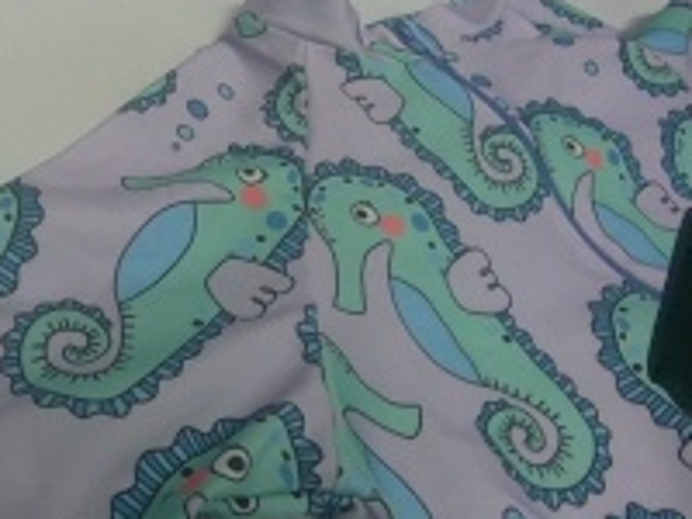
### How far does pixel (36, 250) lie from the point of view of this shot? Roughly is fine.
8 in.

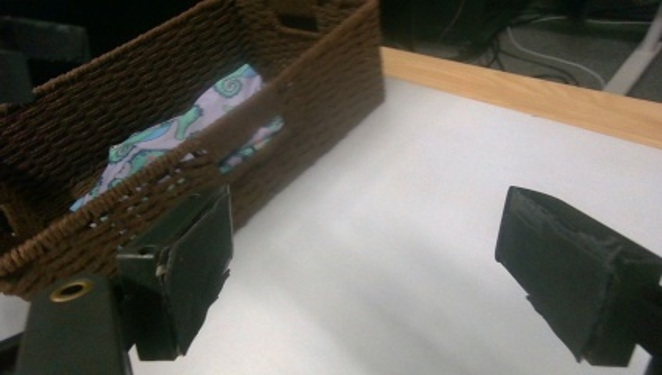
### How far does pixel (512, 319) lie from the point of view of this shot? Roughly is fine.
9 in.

